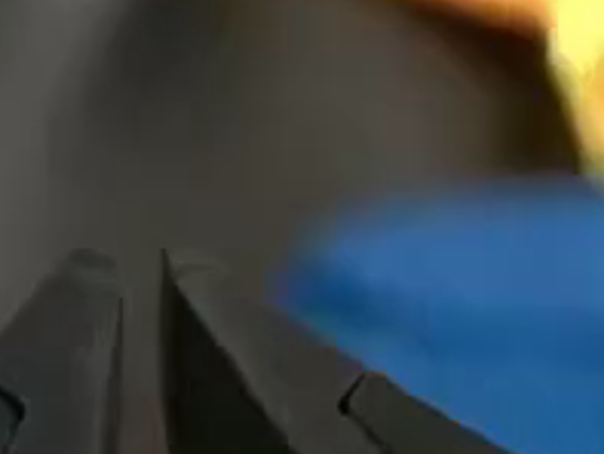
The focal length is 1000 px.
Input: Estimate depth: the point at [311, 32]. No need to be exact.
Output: The camera is 0.43 m from the point at [311, 32].
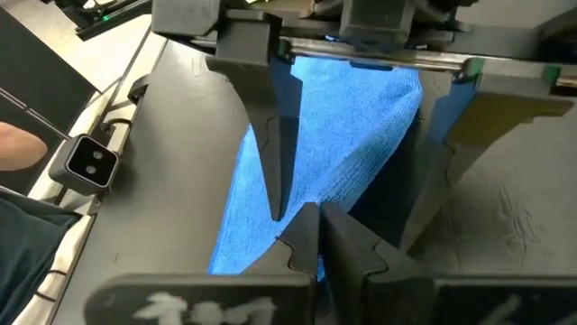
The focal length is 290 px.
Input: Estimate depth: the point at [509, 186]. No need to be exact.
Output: The camera is 0.17 m from the point at [509, 186].
